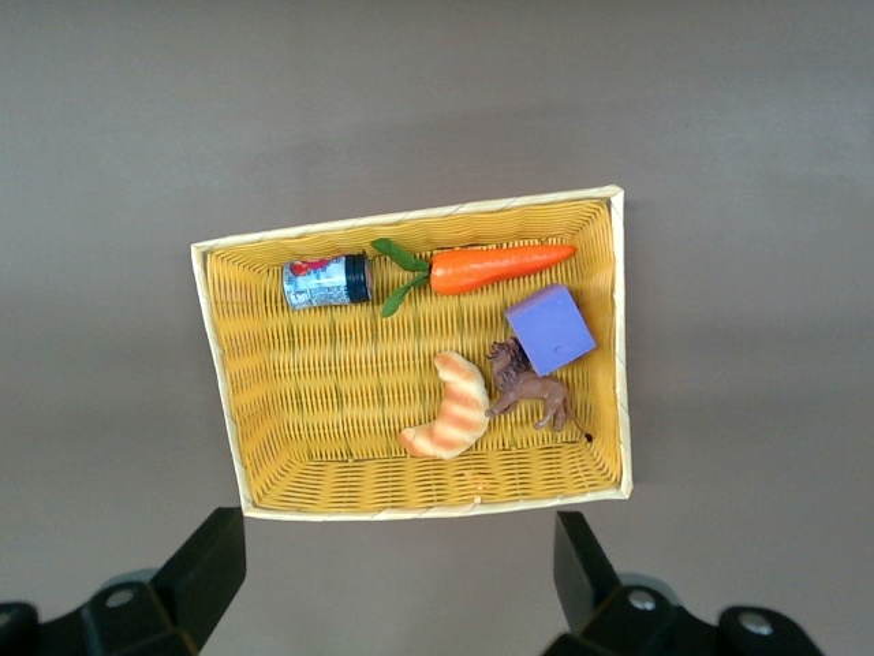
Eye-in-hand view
How far should I advance the hand so its fingertips are level with the yellow basket at 409,219 (centimeters)? Round it. Tell me briefly.
Around 32 centimeters to go.
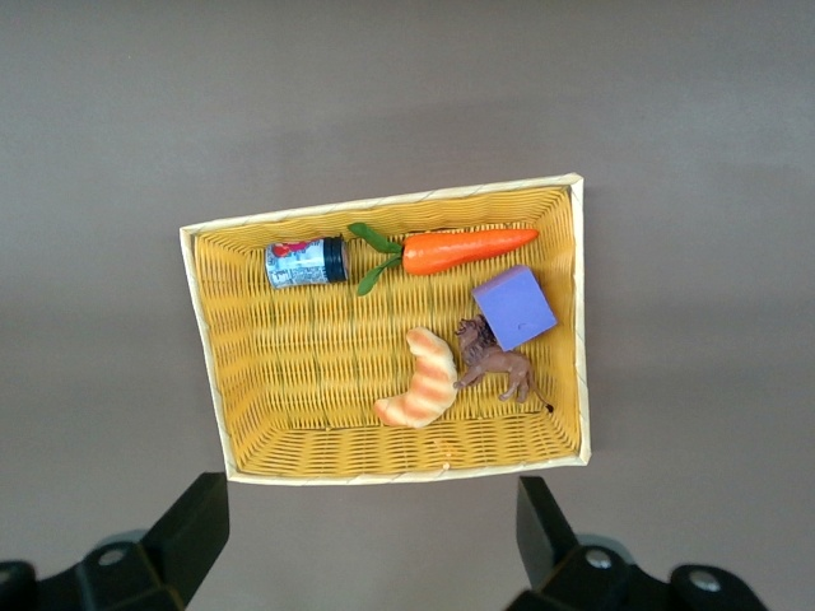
How far should I advance the hand so its fingertips are level with the yellow basket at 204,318 (centimeters)? Round it. Tell me briefly.
Around 35 centimeters to go.
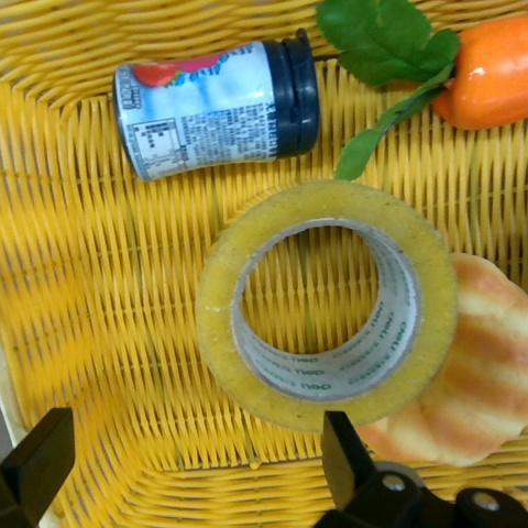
How far should I advance the hand so its fingertips are level with the croissant toy at 475,385 (centimeters)? Round it. Tell me briefly.
Around 4 centimeters to go.
